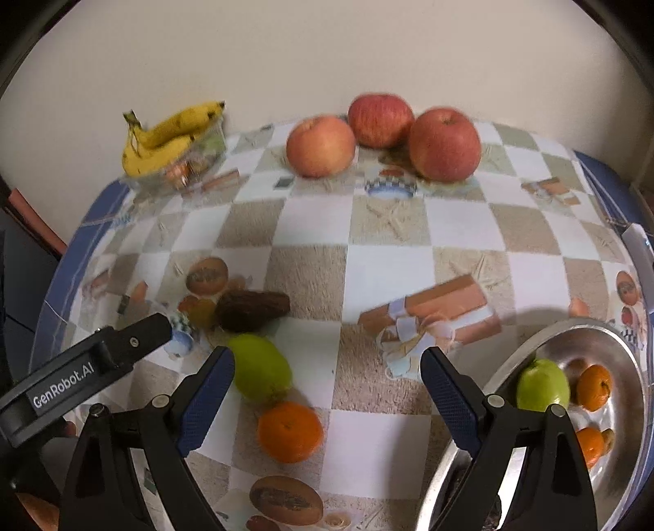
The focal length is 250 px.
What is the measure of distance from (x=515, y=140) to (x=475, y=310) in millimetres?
277

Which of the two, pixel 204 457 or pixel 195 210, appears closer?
pixel 204 457

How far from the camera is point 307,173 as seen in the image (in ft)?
0.787

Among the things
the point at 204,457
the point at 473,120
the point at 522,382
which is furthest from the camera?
the point at 473,120

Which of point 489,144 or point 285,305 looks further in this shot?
point 489,144

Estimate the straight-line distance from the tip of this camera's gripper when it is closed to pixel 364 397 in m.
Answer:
0.049

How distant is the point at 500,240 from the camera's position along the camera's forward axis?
0.170 meters

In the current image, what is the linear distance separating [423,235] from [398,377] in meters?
0.111

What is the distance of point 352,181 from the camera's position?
23.9 centimetres

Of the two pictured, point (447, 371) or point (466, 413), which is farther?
point (447, 371)

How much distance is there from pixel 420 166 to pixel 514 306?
0.151 meters

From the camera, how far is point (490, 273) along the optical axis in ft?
0.526

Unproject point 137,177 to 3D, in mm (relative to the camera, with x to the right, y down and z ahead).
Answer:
(-284, -157, 277)

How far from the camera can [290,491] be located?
0.403ft

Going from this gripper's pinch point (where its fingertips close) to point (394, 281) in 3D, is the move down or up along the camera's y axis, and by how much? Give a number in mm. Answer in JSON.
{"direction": "up", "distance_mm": 36}

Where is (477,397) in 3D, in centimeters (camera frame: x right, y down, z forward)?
(5.3, 4.1, 6.9)

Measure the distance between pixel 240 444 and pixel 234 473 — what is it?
2.5cm

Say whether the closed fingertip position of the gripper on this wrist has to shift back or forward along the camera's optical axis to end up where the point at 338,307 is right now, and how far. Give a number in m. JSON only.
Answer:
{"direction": "forward", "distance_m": 0.049}

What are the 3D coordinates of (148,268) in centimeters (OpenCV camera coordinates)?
(-20.8, -1.4, 24.2)

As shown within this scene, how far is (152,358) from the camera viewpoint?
18.9 cm

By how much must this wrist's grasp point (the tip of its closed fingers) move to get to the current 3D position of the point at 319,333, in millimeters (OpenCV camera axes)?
(-6, 1, 44)

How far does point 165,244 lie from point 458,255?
303mm

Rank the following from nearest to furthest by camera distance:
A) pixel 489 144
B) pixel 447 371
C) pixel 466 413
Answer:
pixel 466 413
pixel 447 371
pixel 489 144

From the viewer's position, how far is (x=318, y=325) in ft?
0.577

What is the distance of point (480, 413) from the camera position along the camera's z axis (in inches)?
2.43

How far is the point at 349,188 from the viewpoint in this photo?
23.3 centimetres

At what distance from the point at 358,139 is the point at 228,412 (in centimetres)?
30.3
